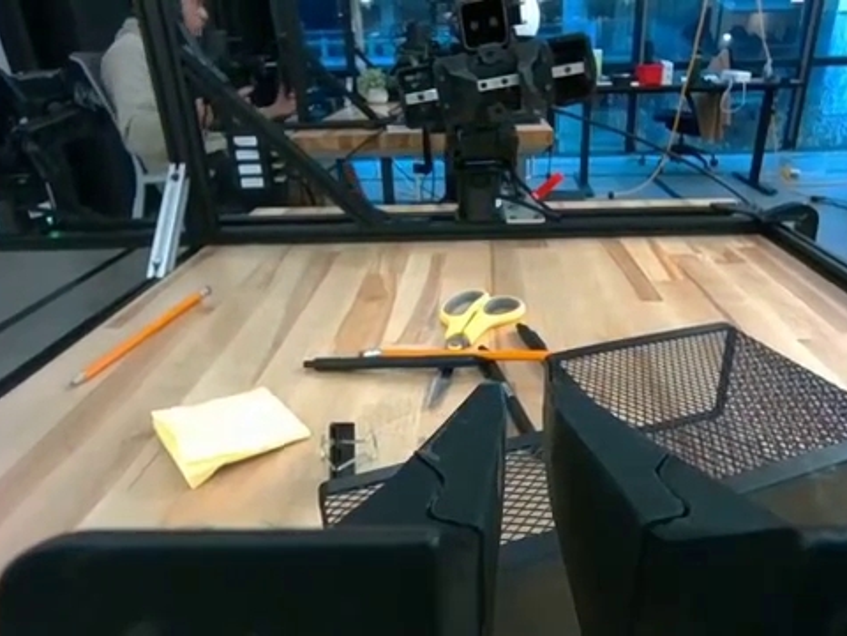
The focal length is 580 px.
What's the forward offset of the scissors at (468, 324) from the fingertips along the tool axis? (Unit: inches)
Roughly 13.7 inches ahead of the tips.
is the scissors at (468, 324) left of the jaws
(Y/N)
Y.
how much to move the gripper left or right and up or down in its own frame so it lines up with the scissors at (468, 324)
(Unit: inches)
It's 0.8 inches left and 4.6 inches down in the gripper's frame.
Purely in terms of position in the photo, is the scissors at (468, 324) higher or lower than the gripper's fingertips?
The scissors at (468, 324) is higher in the photo.
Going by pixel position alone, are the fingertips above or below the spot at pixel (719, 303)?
In the picture, the fingertips are below the spot at pixel (719, 303).
